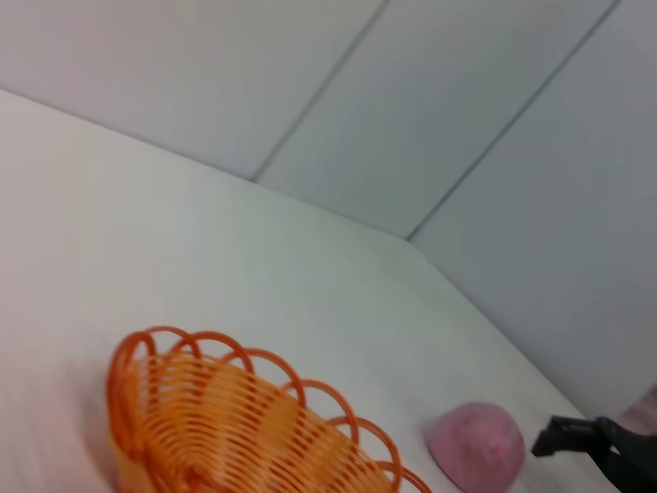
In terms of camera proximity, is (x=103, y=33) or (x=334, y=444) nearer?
(x=334, y=444)

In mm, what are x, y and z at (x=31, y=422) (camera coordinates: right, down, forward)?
(-105, 63, 229)

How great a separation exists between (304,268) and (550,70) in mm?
512

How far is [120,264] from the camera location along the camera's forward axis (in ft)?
1.161

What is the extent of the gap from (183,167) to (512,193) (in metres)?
0.514

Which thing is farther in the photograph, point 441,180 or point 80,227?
point 441,180

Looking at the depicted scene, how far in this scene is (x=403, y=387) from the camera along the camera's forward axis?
0.487m

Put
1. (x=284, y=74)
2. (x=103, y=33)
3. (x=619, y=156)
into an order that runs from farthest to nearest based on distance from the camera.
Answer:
1. (x=619, y=156)
2. (x=284, y=74)
3. (x=103, y=33)

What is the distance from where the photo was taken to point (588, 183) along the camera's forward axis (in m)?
0.839

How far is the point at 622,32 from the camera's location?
826 millimetres

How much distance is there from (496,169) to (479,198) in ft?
0.152

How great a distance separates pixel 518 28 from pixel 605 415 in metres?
0.499

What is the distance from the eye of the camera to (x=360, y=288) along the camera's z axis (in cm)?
61.6

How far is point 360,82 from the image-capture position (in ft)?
2.105

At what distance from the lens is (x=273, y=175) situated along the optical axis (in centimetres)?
65.8

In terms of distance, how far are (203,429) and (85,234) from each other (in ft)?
0.492

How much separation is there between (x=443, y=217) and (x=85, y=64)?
0.593m

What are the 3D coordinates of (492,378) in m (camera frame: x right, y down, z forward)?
(0.182, 0.138, 0.671)

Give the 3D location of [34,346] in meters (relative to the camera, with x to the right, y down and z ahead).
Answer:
(-0.118, 0.040, 0.260)

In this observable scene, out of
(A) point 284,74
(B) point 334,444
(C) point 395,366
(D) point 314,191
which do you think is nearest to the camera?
(B) point 334,444

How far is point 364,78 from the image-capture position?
0.640m

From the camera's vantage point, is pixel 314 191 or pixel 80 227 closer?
pixel 80 227

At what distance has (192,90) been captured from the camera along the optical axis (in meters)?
0.526
